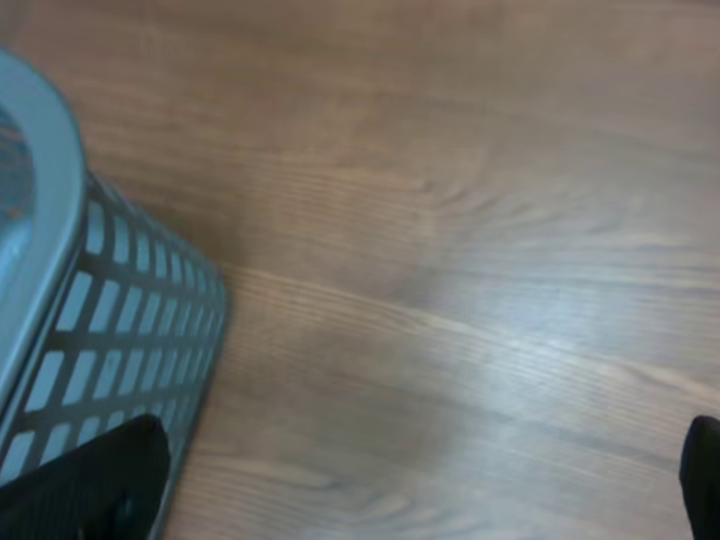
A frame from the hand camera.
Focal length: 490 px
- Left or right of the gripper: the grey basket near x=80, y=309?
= left
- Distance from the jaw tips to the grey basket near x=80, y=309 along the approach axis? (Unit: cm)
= 12.1
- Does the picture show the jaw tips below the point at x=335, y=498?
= no
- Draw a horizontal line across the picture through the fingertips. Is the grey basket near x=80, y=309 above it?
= yes
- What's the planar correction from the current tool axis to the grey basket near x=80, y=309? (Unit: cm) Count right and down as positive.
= [-15.5, 4.1]
